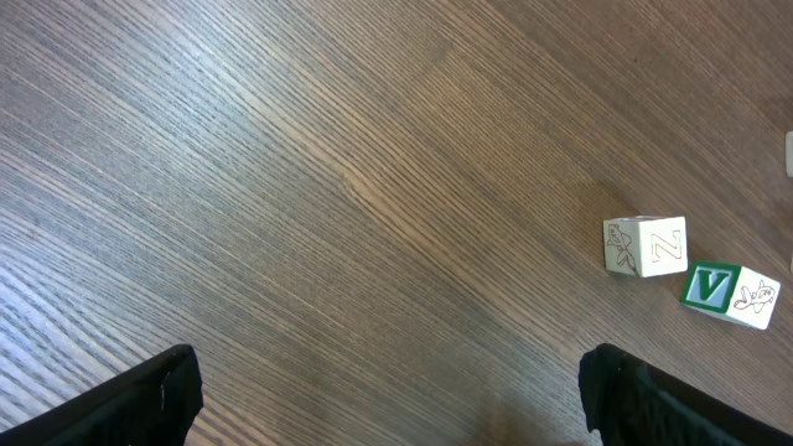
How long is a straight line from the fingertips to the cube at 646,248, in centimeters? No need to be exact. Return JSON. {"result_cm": 18}
